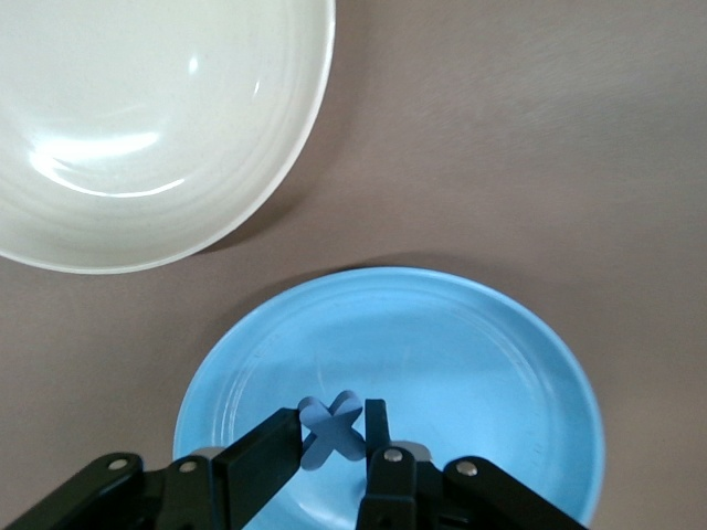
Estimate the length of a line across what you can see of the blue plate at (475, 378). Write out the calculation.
Physical span ≈ 17.4 cm
Edges: (213, 349), (597, 411)
Span in pixels = √((597 − 213)² + (411 − 349)²) = 389 px
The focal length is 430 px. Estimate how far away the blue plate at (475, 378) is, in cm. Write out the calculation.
Distance from the camera = focal length × physical span ÷ span in pixels = 430 × 17.4 ÷ 389 = 19.2 cm
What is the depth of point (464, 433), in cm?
21.6
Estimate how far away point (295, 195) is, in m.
0.197
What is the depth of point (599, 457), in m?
0.197
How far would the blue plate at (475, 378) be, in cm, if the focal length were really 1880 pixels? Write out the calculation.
Distance from the camera = focal length × physical span ÷ span in pixels = 1880 × 17.4 ÷ 389 = 84.1 cm
